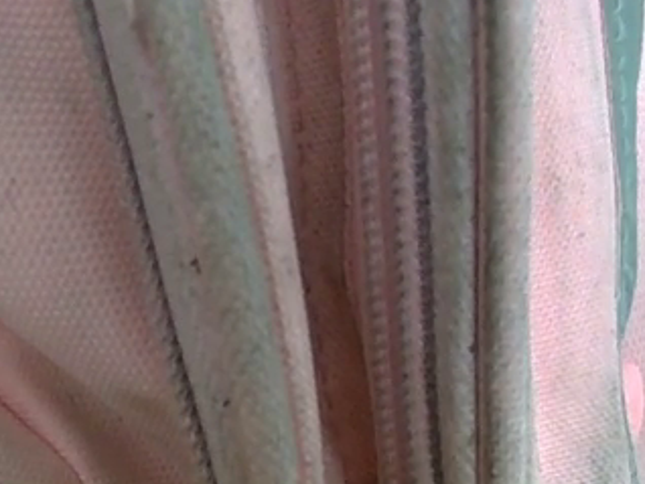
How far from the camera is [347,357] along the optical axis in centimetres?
8.4

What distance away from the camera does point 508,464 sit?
8.0 cm

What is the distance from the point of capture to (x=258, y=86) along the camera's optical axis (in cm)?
6.2

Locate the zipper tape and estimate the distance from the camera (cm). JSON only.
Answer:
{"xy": [414, 167], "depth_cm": 7.3}

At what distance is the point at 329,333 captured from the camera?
0.084 meters

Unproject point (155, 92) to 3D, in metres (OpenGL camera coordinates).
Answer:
(-0.012, 0.011, -0.058)

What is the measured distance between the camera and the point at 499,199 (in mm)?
74

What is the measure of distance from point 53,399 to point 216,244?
3.3 centimetres

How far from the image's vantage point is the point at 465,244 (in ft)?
0.245

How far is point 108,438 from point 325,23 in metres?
0.047

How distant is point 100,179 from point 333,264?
0.025 m

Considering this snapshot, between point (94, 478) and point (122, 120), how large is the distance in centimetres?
4.2

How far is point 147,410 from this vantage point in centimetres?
7.7

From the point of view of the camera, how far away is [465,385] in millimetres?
77

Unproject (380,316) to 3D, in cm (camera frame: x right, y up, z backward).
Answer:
(0.6, -0.7, -7.8)
